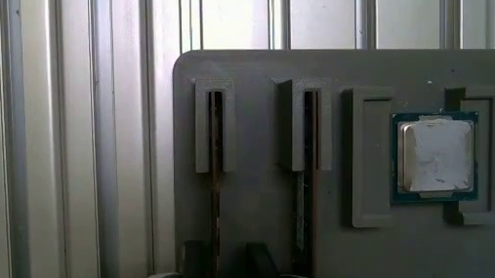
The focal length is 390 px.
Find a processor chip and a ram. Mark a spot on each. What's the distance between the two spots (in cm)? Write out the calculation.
Processor chip: pixel (436, 154), depth ≈ 15.5 cm
Ram: pixel (216, 150), depth ≈ 14.4 cm
Gap in the image plane ≈ 9.0 cm
Depth gap = 15.5 − 14.4 = 1.1 cm
Distance = √(gap in the image plane² + depth gap²) = √(9.0² + 1.1²) = 9.1 cm
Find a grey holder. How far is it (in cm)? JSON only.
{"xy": [256, 72], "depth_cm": 16.3}
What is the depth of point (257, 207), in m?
0.164
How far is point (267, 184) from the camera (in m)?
0.164
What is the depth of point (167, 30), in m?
0.169
